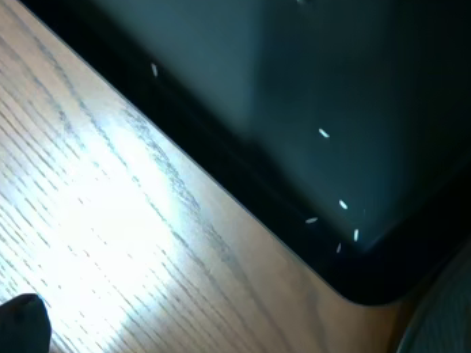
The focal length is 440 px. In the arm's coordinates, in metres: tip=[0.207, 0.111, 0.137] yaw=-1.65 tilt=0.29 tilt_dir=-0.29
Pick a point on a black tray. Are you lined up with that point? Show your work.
Black tray: at (448, 41)
Going straight down, the gripper lands at: (238, 178)
Offset right in the image ≈ 0.110 m
Offset up in the image ≈ 0.073 m
Image right, in the arm's axes = (cos(yaw), sin(yaw)) = (cos(-1.65), sin(-1.65)) = (-0.079, -0.997)
Image up, in the arm's axes = (-sin(yaw), cos(yaw)) = (0.997, -0.079)
Move = offset right × image right + offset up × image up = 0.110 × (-0.079, -0.997) + 0.073 × (0.997, -0.079) = (0.064, -0.115) m
Target = tip + move = (0.207, 0.111) + (0.064, -0.115) = (0.271, -0.004) m
Distance to move = √(0.064² + (-0.115)²) = 0.132 m
Lined up (within 0.02 m)? 0.132 ≥ 0.02, so no
